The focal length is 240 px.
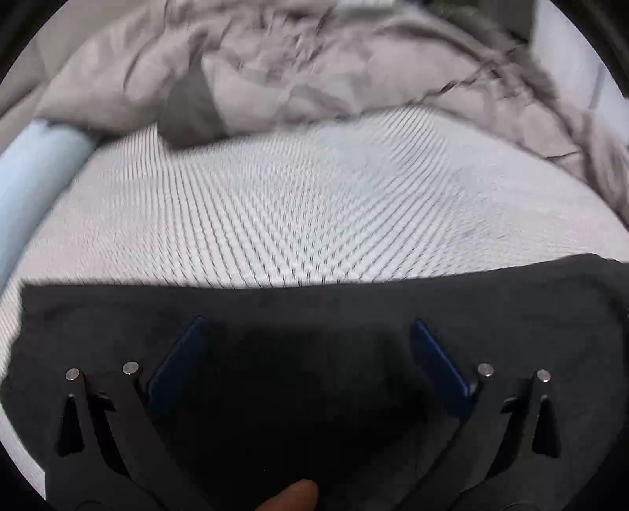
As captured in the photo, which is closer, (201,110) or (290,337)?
(290,337)

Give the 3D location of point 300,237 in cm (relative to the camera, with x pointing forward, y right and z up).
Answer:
(20.3, -0.8, 1.0)

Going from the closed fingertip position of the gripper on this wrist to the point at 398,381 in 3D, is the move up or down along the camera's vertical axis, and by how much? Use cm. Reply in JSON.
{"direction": "down", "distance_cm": 3.6}

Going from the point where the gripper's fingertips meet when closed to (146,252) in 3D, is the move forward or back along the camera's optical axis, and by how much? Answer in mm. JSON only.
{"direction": "forward", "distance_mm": 65}

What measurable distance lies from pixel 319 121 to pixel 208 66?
24.4 centimetres

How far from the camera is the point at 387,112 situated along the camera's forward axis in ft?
1.228

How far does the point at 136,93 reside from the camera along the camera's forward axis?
1.070ft

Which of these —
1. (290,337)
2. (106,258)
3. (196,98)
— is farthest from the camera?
(196,98)

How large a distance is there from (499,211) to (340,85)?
1.031ft

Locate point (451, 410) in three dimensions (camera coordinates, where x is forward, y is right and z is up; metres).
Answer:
(0.059, 0.049, -0.055)

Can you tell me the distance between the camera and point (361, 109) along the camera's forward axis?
359 mm

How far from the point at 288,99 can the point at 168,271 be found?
1.011ft

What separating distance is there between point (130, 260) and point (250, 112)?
0.267 m

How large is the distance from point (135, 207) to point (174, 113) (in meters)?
0.180

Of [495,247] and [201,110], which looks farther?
[201,110]

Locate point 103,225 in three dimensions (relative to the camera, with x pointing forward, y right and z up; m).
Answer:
(0.218, -0.255, 0.029)

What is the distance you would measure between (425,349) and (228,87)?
16.21 inches

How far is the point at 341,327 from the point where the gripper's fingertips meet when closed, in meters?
0.021

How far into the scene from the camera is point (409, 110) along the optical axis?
1.230 feet

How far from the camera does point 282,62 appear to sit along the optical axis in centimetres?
35.9

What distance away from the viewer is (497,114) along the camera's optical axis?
0.323 metres

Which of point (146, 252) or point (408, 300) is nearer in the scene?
point (408, 300)

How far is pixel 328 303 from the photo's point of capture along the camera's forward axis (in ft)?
0.466

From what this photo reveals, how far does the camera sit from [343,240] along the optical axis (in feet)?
0.658

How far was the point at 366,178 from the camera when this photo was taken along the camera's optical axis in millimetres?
262

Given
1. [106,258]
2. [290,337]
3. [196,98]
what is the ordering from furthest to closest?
[196,98] > [106,258] > [290,337]

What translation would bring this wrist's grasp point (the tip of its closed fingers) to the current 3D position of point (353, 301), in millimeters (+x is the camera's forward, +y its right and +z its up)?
(11, 27, 3)
